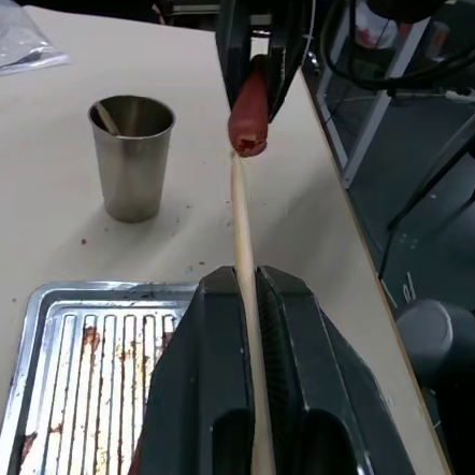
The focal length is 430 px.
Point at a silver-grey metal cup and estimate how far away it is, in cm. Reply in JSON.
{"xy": [131, 157], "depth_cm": 28.7}
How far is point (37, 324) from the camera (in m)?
0.253
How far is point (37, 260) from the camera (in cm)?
29.3
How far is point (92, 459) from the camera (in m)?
0.204
